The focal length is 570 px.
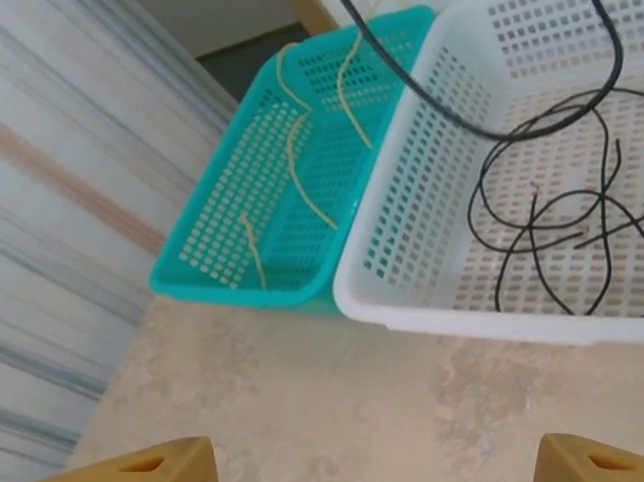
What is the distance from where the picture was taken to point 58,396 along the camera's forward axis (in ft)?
2.573

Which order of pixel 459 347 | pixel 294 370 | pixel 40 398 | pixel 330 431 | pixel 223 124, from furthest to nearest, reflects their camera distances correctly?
pixel 223 124, pixel 40 398, pixel 294 370, pixel 330 431, pixel 459 347

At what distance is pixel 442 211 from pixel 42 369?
579 mm

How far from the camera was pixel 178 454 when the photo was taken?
0.085 metres

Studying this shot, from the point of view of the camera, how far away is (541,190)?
0.486 m

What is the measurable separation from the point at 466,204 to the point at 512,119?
0.107m

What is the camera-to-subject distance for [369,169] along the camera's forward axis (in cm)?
48.7

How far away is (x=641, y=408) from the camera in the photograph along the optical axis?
350mm

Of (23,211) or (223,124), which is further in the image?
(223,124)

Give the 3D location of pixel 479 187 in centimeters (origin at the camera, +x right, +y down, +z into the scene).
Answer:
(14.6, -5.0, 51.3)

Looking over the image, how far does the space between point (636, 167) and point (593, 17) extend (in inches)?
5.88

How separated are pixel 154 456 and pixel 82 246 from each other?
31.04 inches

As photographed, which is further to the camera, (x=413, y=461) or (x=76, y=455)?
(x=76, y=455)

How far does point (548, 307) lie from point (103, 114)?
675 millimetres

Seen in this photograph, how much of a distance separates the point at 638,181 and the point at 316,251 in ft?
1.104

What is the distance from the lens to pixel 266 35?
3.248 m

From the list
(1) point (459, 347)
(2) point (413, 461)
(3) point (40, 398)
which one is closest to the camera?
(2) point (413, 461)

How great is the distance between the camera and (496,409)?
0.412m

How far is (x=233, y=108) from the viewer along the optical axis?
37.58 inches

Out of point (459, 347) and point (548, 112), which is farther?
point (548, 112)

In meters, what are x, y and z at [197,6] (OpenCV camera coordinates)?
(-0.689, -1.307, 3.249)

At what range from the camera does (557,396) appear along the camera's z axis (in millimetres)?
388

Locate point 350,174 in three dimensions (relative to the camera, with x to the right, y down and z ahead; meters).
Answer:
(0.035, -0.079, 0.678)
